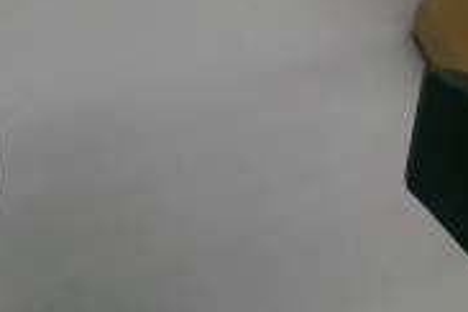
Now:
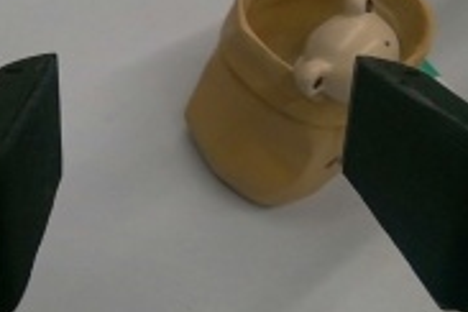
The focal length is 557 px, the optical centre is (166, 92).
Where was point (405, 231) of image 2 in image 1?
on the gripper
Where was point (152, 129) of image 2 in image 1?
[366, 22]
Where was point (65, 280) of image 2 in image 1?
[262, 146]
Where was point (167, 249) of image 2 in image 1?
[378, 146]
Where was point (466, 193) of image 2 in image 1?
on the gripper
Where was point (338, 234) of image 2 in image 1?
out of view
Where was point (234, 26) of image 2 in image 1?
out of view
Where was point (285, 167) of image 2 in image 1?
out of view
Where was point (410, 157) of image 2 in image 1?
on the gripper
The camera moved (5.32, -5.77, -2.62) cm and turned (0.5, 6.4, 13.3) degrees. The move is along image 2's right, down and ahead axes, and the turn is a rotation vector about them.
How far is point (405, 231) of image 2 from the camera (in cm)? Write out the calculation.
In image 1: it moves with the camera, so can't triangulate
Depth ~ 8.9 cm
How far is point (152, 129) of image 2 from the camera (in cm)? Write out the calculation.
In image 1: (366, 22)
Lens distortion: small
Corrected for the turn = (366, 22) rotated by (-0.5, -6.4, -13.3) degrees = (279, -7)
Shift in y = -7 - 129 = -136 px
Pixels from centre = -7 - 92 = -99 px
Depth = (focal length * move down - pixels from centre * move ahead) / shift = (557 * (-5.77) - (-99) * (-2.62)) / (-136) = (-3213.89 - 259.38) / (-136) = -3473.27 / (-136) = 25.5 cm
